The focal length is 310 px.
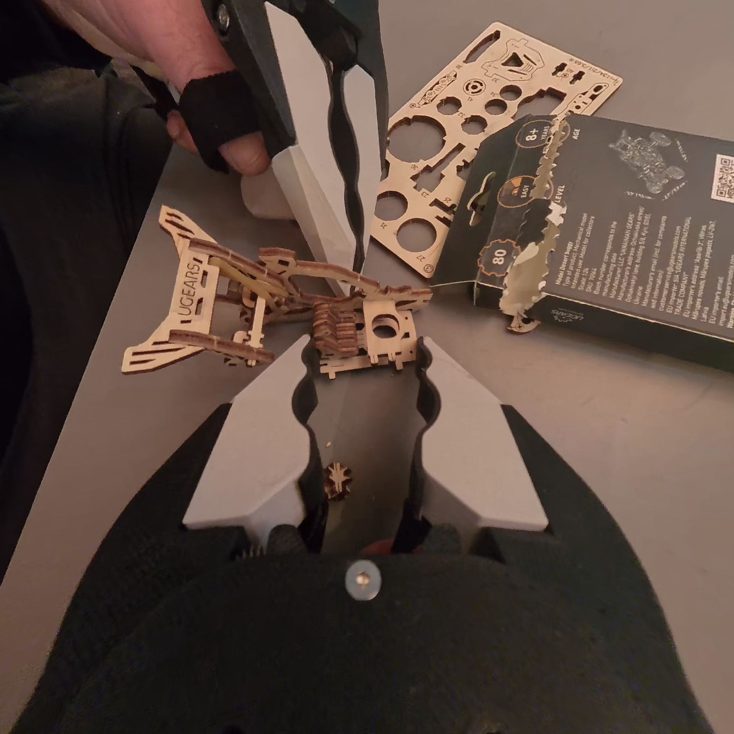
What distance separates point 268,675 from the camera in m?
0.04

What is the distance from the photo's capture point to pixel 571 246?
5.10 inches

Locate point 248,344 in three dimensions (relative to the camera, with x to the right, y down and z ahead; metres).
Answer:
(-0.043, -0.008, 0.113)

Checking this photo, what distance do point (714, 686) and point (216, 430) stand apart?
19.6 centimetres

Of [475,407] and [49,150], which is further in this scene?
[49,150]

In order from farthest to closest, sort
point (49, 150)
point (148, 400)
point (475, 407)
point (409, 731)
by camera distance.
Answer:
point (49, 150)
point (148, 400)
point (475, 407)
point (409, 731)

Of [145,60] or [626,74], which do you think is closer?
[145,60]

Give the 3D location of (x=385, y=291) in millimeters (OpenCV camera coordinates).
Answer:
(9, -35, 142)

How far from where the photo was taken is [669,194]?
0.13 m

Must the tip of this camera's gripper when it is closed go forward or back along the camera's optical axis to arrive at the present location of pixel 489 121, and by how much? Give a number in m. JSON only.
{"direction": "forward", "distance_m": 0.027}

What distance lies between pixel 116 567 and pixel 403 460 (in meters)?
0.11

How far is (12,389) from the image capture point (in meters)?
0.17

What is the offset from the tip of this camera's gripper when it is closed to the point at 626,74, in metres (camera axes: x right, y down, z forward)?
(0.152, -0.157, 0.028)

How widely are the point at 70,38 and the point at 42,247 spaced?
112 millimetres

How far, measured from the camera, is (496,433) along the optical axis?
0.08 metres

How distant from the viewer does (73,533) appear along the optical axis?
5.91 inches

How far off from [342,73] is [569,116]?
10.6 cm

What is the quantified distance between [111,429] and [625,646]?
0.683ft

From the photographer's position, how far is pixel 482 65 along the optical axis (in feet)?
0.62

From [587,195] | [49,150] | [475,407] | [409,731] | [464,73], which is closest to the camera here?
[409,731]

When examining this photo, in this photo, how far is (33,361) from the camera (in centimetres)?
17.7

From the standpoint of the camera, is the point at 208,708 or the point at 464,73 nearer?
the point at 208,708

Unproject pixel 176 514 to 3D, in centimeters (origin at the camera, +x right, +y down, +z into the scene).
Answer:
(-3.8, 3.0, 6.2)

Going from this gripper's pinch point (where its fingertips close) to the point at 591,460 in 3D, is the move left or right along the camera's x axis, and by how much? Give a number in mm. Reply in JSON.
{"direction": "right", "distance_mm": 98}

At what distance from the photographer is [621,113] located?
0.17 m

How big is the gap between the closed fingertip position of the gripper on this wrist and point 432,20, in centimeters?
23.1

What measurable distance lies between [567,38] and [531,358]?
0.21 m
